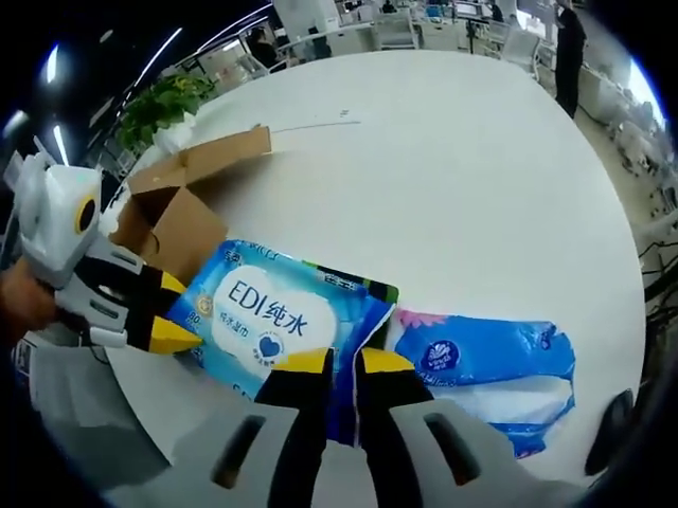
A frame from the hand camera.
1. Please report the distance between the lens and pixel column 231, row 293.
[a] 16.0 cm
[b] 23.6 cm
a
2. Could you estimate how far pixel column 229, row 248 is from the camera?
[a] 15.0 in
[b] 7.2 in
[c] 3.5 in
b
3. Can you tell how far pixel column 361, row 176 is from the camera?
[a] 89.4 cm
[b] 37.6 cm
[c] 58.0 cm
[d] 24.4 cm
d
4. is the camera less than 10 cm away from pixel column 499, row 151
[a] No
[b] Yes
a
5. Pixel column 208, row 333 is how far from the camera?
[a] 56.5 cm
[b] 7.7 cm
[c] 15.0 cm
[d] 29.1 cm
c
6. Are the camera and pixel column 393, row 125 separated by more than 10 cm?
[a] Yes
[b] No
a
